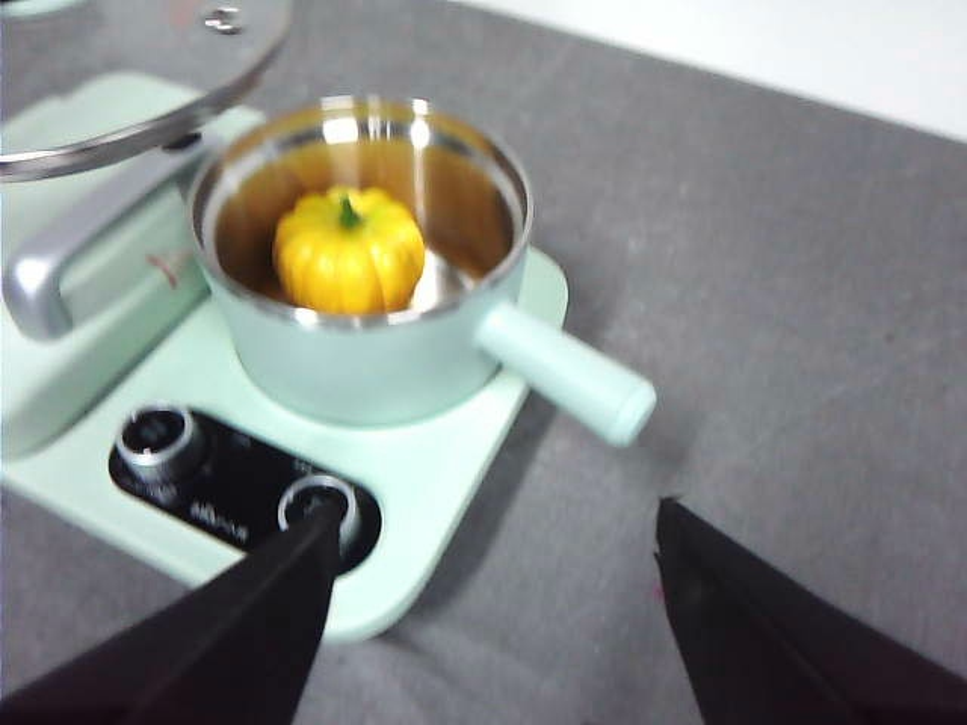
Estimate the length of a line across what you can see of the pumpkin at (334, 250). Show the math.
Real span ≈ 7.7 cm
Endpoints: (274, 250), (425, 250)
Apparent span = 425 - 274 = 151 px
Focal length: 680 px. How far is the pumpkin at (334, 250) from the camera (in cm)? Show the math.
Depth = focal length · real span / apparent span = 680 · 7.7 / 151 = 34.7 cm
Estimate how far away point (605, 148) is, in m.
0.589
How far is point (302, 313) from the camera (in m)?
0.276
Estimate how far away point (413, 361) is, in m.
0.302
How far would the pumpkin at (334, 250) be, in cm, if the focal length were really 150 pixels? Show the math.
Depth = focal length · real span / apparent span = 150 · 7.7 / 151 = 7.6 cm
